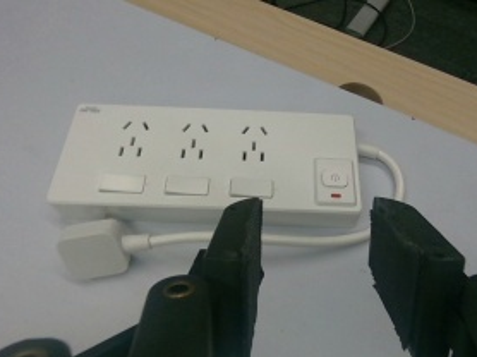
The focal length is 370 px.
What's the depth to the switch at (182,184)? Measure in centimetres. 25.6 cm.
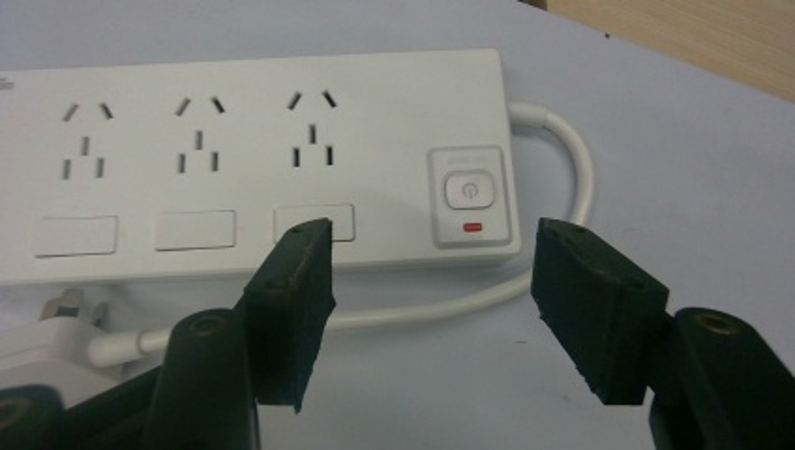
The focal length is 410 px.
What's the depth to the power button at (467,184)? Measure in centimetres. 15.1 cm.
